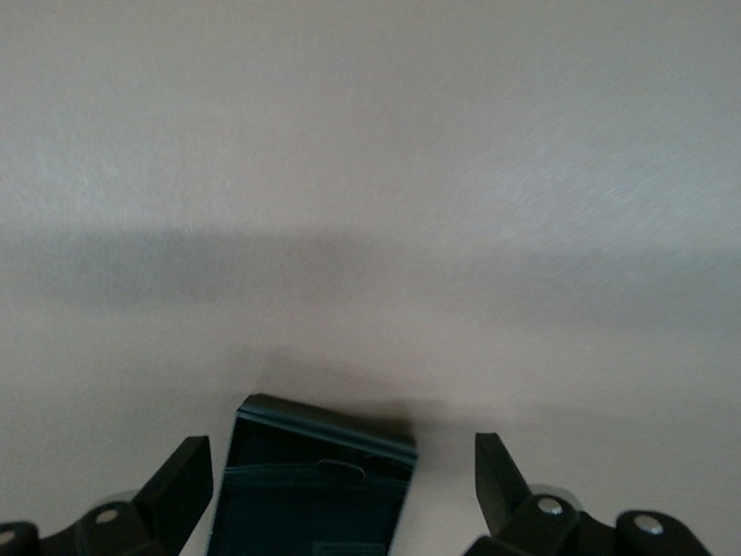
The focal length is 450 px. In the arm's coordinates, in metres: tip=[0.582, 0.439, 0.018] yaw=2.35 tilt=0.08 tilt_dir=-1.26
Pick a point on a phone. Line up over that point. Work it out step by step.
Phone: pixel (315, 487)
Where the gripper would land: (344, 440)
Error right in the picture ≈ -0.012 m
Error up in the picture ≈ -0.018 m
Picture right, in the arm's axes = (cos(yaw), sin(yaw)) = (cos(2.35), sin(2.35)) = (-0.703, 0.711)
Picture up, in the arm's axes = (-sin(yaw), cos(yaw)) = (-0.711, -0.703)
Move = error right × picture right + error up × picture up = -0.012 × (-0.703, 0.711) + (-0.018) × (-0.711, -0.703) = (0.021, 0.004) m
New position = tip + move = (0.582, 0.439) + (0.021, 0.004) = (0.603, 0.443) m
Distance to move = √(0.021² + 0.004²) = 0.021 m
Lined up before the move (within 0.02 m)? 0.021 ≥ 0.02, so no
